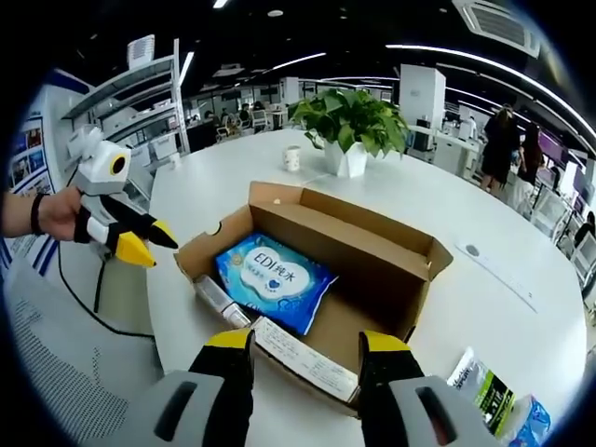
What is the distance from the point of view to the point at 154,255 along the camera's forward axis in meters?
0.355

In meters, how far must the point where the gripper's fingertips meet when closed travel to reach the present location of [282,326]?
0.118

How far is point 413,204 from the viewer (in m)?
0.488

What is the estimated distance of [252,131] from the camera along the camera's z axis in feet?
14.678

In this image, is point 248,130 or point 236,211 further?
point 248,130

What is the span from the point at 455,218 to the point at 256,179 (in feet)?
2.095

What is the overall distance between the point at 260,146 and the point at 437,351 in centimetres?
118.9

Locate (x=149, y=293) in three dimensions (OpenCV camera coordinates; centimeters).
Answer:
(-29.5, 10.3, 27.5)

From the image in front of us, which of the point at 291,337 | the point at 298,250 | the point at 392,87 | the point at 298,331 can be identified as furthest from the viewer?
the point at 392,87

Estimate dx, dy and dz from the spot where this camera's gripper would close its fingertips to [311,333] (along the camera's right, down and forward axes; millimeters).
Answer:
(-4, 65, 104)

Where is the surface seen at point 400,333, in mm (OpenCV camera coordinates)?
(100, 100, 173)

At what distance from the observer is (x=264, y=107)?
4.750 metres

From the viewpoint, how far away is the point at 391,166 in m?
0.737

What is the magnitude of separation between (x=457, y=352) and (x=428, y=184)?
0.607 metres

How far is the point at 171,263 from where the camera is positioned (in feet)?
1.110

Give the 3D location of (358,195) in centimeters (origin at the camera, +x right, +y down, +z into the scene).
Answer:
(14.7, -12.3, 52.4)

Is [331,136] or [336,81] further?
[336,81]

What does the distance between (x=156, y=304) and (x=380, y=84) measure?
6.495m

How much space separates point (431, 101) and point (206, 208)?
5506 mm

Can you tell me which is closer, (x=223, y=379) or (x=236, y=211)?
(x=223, y=379)

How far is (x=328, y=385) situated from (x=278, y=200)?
1.082 feet

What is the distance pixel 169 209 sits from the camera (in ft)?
1.708

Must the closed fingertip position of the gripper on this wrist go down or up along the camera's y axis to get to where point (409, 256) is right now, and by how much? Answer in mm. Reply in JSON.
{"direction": "up", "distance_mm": 30}

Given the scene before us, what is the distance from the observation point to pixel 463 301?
245 millimetres

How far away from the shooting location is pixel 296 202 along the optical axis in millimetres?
433

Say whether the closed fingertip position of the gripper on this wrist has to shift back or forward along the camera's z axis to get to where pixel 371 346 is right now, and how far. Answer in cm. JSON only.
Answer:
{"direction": "back", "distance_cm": 5.2}

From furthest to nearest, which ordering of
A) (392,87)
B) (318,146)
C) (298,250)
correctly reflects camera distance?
(392,87) > (318,146) > (298,250)
